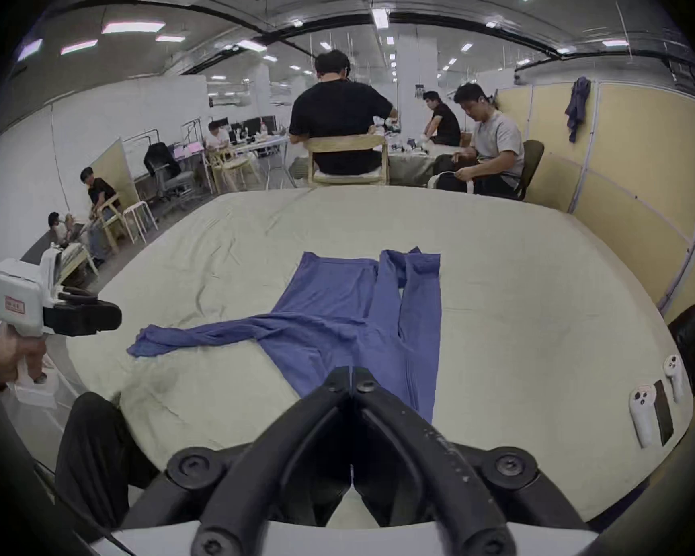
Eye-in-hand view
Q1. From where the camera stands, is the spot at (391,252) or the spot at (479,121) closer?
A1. The spot at (391,252).

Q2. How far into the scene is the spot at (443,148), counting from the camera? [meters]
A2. 2.090 metres.

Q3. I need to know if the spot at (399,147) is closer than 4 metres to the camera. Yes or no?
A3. Yes.

